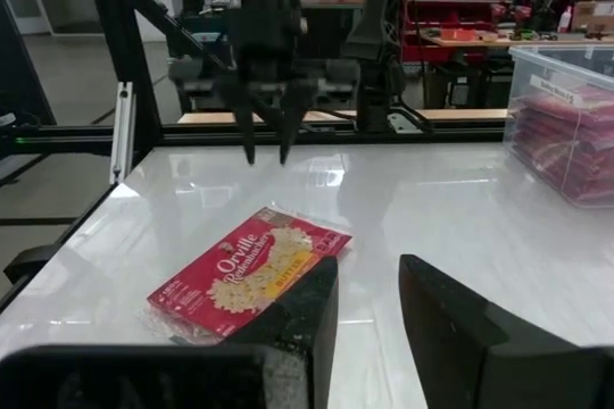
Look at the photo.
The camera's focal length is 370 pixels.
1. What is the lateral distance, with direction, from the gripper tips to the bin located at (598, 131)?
Looks like 27.2 cm right.
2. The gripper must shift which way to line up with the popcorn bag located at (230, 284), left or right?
Left!
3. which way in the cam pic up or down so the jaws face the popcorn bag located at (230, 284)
Down.
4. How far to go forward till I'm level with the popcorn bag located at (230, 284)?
16.2 cm.
